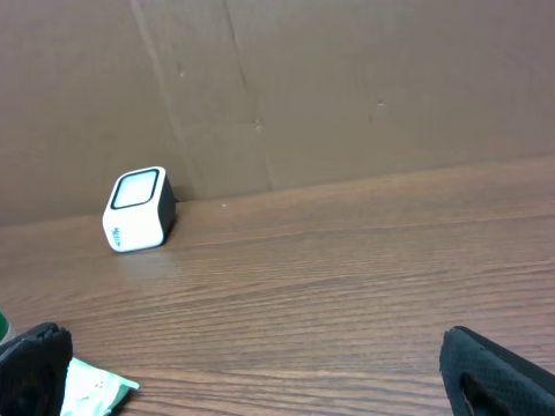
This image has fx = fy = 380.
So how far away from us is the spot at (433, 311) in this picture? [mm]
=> 338 mm.
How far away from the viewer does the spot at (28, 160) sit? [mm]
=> 743 mm.
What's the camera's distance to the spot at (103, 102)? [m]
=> 0.645 m.
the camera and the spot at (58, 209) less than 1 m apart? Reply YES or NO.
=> YES.
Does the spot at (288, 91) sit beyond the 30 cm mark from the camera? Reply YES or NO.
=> YES.
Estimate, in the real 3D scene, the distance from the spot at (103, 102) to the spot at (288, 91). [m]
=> 0.329 m.
